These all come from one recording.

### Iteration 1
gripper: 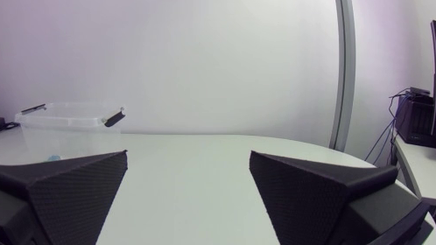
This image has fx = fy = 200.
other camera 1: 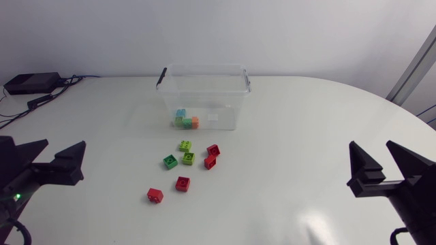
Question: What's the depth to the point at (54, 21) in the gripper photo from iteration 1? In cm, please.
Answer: about 59.4 centimeters


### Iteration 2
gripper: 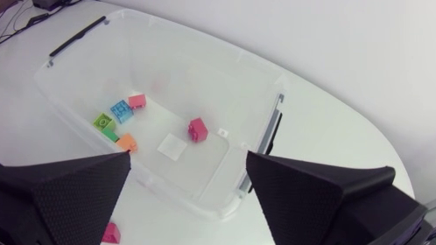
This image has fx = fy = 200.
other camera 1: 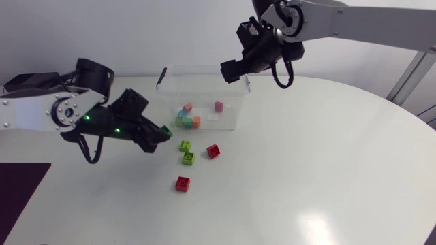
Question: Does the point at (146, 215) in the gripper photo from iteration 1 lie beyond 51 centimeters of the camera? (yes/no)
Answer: no

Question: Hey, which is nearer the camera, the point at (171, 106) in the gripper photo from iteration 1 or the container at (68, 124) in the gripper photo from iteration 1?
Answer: the container at (68, 124) in the gripper photo from iteration 1

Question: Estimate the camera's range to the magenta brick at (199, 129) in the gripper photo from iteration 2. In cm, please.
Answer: about 33.5 centimeters

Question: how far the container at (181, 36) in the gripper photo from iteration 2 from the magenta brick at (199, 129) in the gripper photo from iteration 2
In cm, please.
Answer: about 15.3 centimeters

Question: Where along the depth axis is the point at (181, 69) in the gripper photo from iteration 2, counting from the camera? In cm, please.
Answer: about 29.1 centimeters

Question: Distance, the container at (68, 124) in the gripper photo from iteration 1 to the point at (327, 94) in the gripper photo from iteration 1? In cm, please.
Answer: about 100.6 centimeters

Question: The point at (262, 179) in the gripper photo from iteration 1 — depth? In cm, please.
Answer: about 9.4 centimeters

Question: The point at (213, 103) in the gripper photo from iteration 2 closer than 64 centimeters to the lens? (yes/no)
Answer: yes

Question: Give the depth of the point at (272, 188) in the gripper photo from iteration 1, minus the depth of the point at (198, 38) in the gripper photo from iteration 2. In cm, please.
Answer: -15.8 centimeters

